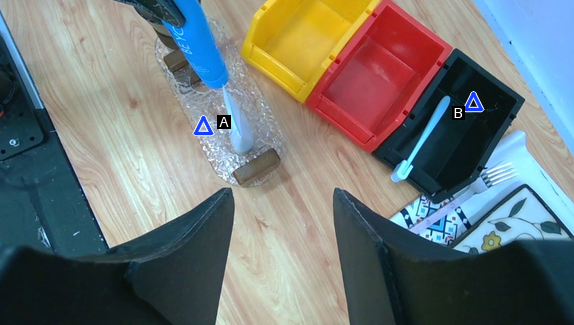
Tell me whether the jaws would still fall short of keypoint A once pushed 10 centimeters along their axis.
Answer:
yes
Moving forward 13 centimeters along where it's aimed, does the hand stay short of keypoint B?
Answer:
yes
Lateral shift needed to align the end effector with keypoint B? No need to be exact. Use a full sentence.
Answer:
Laterally, keypoint B lies away from the gripper tips by 30 centimeters to the right.
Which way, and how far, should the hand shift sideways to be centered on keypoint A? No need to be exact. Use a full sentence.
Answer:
To be in line with keypoint A, the fingertips should slide 11 centimeters to the left.
